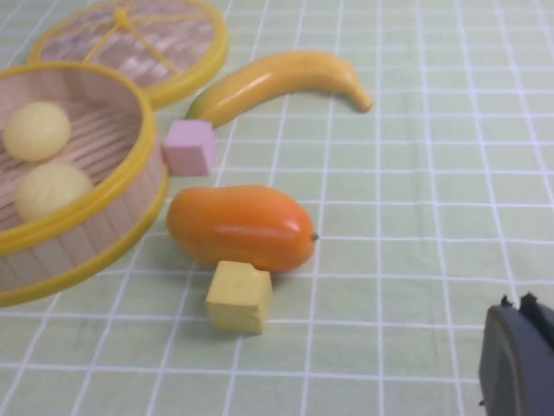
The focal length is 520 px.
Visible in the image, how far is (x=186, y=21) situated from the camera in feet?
2.085

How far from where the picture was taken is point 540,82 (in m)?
0.526

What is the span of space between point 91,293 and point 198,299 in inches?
3.37

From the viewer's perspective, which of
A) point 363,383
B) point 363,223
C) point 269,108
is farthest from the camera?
point 269,108

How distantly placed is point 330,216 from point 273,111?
6.56 inches

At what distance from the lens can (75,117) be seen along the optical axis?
0.535 m

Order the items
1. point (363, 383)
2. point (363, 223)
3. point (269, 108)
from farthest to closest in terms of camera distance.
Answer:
1. point (269, 108)
2. point (363, 223)
3. point (363, 383)

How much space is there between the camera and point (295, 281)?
0.398 m

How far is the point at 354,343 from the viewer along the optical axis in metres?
0.356

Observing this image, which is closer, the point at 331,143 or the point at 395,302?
the point at 395,302

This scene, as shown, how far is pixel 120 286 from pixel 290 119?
0.798 ft

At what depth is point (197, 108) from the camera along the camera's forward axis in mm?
531

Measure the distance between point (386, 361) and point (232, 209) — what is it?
149 millimetres

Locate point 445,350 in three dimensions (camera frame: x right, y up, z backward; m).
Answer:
(0.113, -0.096, -0.345)

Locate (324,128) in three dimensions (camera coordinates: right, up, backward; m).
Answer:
(0.048, 0.081, -0.530)

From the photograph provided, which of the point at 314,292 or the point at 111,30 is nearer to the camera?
the point at 314,292

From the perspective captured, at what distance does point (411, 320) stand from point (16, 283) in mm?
289

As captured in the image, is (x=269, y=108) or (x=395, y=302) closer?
(x=395, y=302)

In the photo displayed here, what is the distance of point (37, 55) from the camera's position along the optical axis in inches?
25.33

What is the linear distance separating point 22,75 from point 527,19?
549 millimetres

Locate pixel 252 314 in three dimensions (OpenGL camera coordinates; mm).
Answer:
(-16, -71, -351)

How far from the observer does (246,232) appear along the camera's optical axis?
36.9 centimetres

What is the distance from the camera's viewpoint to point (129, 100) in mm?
510
